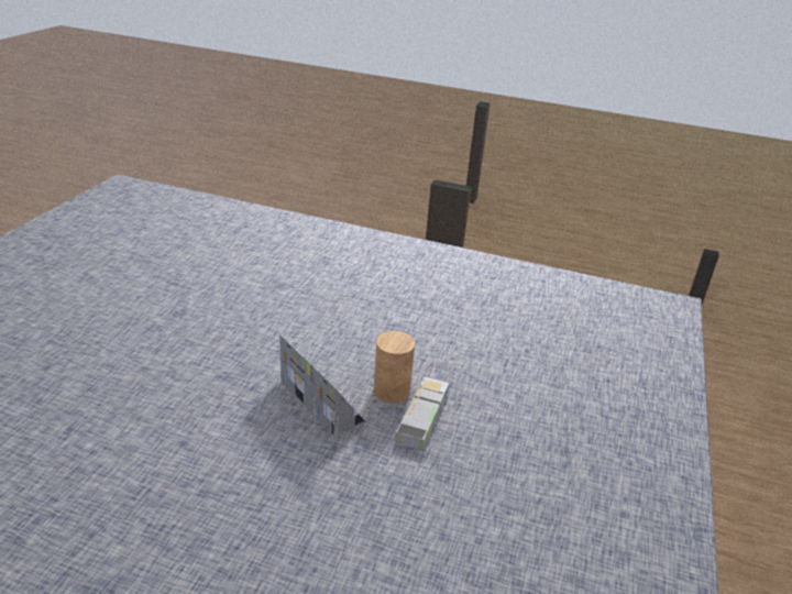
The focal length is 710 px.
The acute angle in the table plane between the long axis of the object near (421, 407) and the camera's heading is 16 degrees.
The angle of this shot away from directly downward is 58 degrees.
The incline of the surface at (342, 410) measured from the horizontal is 90 degrees.
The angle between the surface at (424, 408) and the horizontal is 0 degrees.
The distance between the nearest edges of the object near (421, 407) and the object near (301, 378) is 1.7 inches.
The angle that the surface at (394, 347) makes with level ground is 1 degree.
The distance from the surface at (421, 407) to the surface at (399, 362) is 2.3 inches.
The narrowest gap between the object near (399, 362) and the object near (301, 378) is 1.4 inches.
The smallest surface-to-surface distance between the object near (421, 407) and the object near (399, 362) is 0.4 inches.
